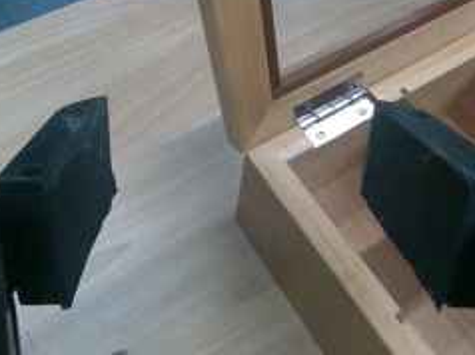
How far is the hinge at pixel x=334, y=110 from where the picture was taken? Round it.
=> 19 centimetres, roughly.
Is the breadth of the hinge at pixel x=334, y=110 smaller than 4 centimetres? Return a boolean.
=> True
